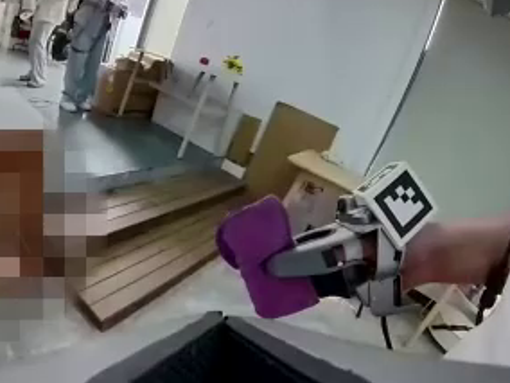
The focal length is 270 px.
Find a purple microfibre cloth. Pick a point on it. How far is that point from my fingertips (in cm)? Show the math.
Where the fingertips would meet: at (237, 310), depth ≈ 11.0 cm
Purple microfibre cloth: at (254, 232), depth ≈ 29.9 cm
Forward = object depth - fingertip depth = 29.9 - 11.0 = 18.9 cm
Right of the fingertips ≈ 3.1 cm
Down from the fingertips ≈ -0.1 cm
Straight-line distance = √(forward² + right² + down²) = √(18.9² + 3.1² + (-0.1)²) = 19.2 cm
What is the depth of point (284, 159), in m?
2.534
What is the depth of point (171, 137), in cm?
280.8
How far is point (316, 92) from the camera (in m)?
2.306
